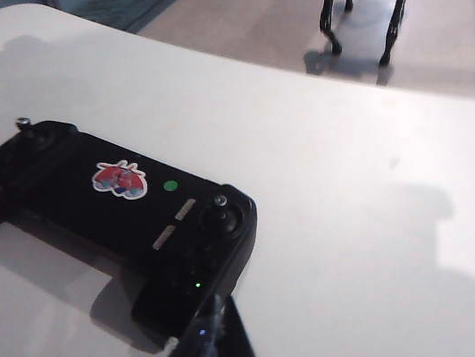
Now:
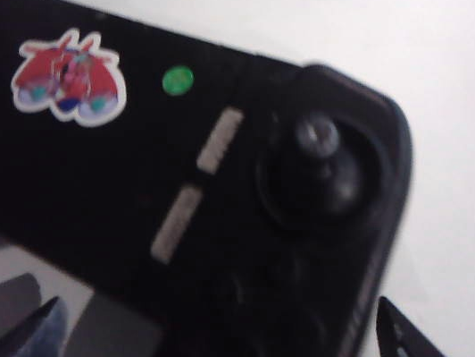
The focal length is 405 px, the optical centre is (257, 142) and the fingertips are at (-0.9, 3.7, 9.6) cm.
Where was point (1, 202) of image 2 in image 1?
[84, 225]
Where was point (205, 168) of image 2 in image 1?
[178, 218]
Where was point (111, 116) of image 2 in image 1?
[139, 196]
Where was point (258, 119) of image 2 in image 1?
[202, 200]
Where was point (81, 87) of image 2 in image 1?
[126, 184]
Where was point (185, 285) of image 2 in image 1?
[166, 254]
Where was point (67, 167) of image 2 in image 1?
[118, 214]
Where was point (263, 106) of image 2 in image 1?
[205, 196]
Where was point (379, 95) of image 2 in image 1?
[246, 196]
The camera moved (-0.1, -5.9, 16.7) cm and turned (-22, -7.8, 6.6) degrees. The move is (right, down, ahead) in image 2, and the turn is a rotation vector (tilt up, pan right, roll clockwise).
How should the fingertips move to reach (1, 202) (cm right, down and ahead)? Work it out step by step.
Same point in image 1: (84, 225)
Lens distortion: small
Corrected for the turn = (84, 225) rotated by (22, 7.8, -6.6) degrees = (149, 83)
Parallax in x = 149 - 1 = 148 px
Pixels from centre = 149 - 257 = -108 px
Depth = (focal length × move right - pixels from centre × move ahead) / parallax = (405 × (-0.1) - (-108) × 16.7) / 148 = (-40.5 - (-1803.6)) / 148 = 1763.1 / 148 = 11.9 cm
Right of the camera = (x - centre x) × depth / focal length = (1 - 257) × 11.9 / 405 = -7.5 cm
Down from the camera = (y - centre y) × depth / focal length = (202 - 142) × 11.9 / 405 = 1.8 cm
From the fingertips = (right, down, depth) - fingertips = (-7.5, 1.8, 11.9) - (-0.9, 3.7, 9.6) = (-6.6, -1.9, 2.3) cm
If I closed now, would that point be between the fingertips? no
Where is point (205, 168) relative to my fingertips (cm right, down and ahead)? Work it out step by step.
Same point in image 1: (178, 218)
Lens distortion: small
Corrected for the turn = (178, 218) rotated by (22, 7.8, -6.6) degrees = (235, 66)
Parallax in y = 66 - 168 = -102 px
Pixels from centre = 66 - 142 = -76 px
Depth = (focal length × move down - pixels from centre × move ahead) / parallax = (405 × (-5.9) - (-76) × 16.7) / (-102) = (-2389.5 - (-1269.2)) / (-102) = -1120.3 / (-102) = 11.0 cm
Right of the camera = (x - centre x) × depth / focal length = (205 - 257) × 11.0 / 405 = -1.4 cm
Down from the camera = (y - centre y) × depth / focal length = (168 - 142) × 11.0 / 405 = 0.7 cm
From the fingertips = (right, down, depth) - fingertips = (-1.4, 0.7, 11.0) - (-0.9, 3.7, 9.6) = (-0.5, -3.0, 1.4) cm
If I closed now, would that point be between the fingertips? no
